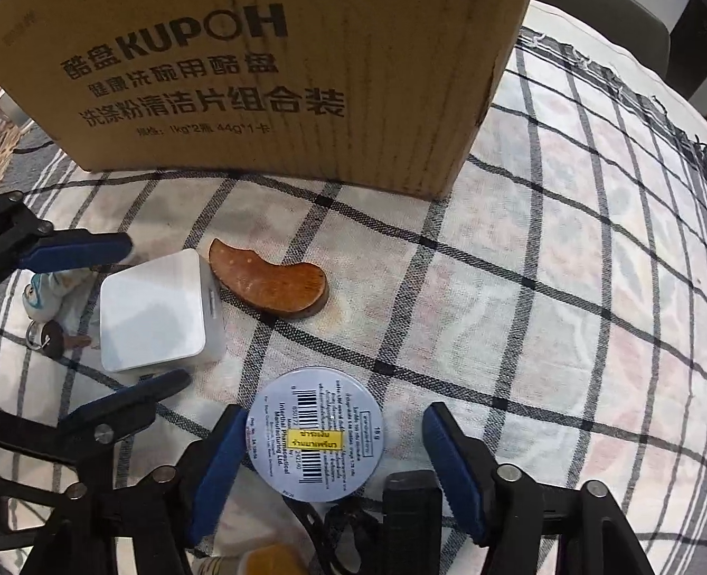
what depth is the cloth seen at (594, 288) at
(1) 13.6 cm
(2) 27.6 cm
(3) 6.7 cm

1

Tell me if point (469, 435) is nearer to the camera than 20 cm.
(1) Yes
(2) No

1

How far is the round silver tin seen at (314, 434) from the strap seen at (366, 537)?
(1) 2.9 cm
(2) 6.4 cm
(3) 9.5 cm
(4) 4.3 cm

4

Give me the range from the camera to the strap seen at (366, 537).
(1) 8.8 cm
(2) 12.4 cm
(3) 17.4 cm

1

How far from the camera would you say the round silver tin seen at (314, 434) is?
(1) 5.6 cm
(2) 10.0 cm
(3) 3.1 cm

2

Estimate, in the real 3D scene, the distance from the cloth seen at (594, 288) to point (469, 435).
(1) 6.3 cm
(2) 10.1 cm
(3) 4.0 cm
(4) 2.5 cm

2

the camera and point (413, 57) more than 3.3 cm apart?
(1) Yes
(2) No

1

